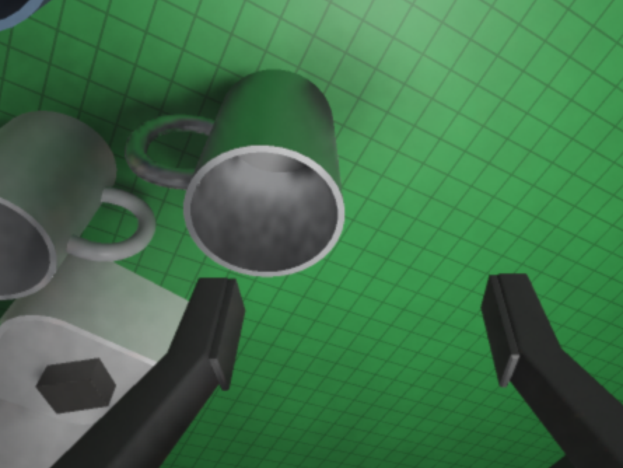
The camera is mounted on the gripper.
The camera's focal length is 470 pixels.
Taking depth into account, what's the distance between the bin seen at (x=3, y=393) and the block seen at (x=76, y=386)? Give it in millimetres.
~87mm
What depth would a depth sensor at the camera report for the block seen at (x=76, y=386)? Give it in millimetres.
Its depth is about 414mm.
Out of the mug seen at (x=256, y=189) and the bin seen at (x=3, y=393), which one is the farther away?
the bin
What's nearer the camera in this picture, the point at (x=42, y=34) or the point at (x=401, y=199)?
It's the point at (x=42, y=34).
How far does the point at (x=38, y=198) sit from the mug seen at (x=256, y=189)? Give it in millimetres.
Estimated: 113mm.
